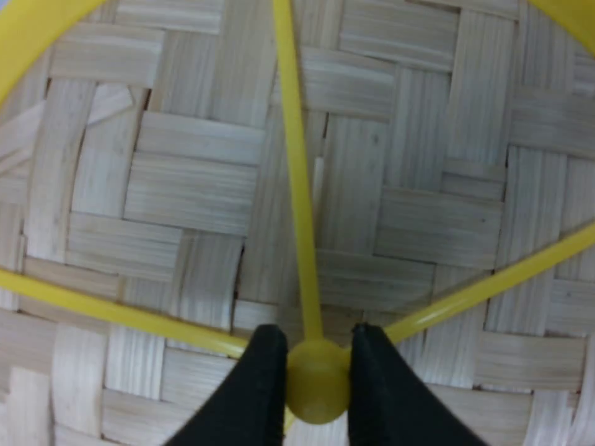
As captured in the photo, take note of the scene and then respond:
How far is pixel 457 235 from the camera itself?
0.124 m

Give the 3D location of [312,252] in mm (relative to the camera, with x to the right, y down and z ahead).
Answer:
(3, 6, 122)

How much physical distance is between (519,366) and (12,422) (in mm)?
119

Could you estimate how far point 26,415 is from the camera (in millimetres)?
132

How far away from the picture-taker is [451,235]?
12.4cm

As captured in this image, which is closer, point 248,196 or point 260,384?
point 260,384

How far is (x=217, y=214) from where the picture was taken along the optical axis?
0.125 meters

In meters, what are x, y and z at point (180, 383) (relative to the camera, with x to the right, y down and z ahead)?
(-0.026, 0.036, 0.124)

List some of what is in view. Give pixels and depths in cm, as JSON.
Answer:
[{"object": "woven lid", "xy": [429, 223], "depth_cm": 12.4}]

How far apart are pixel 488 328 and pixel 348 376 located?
0.118 feet

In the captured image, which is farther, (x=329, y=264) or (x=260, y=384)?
(x=329, y=264)

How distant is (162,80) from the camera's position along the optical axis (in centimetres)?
12.4

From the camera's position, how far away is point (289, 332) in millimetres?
121

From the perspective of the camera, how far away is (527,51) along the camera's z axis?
0.412 ft

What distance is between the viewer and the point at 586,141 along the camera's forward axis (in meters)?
0.130

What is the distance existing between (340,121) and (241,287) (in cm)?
4.4

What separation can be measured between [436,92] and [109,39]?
73 mm
